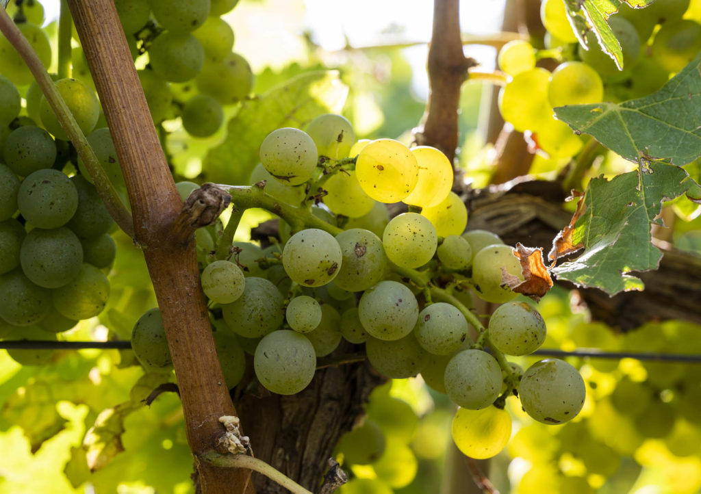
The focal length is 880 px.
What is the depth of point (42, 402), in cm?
26.2
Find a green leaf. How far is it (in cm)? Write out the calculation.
Pixel: (271, 118)
Opposite edges: (205, 173), (337, 72)
Size in pixels = √((337 − 205)² + (173 − 72)²) = 166 px
True size ≈ 5.1 cm
Depth = focal length × true size ÷ size in pixels = 880 × 5.1 ÷ 166 = 27.0 cm
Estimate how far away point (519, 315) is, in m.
0.20
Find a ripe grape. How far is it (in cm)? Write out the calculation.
Pixel: (285, 361)
Opposite edges: (281, 329), (288, 394)
Size in pixels = √((288 − 281)² + (394 − 329)²) = 65 px
True size ≈ 1.5 cm
Depth = focal length × true size ÷ size in pixels = 880 × 1.5 ÷ 65 = 20.3 cm
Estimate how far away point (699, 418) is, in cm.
31.1
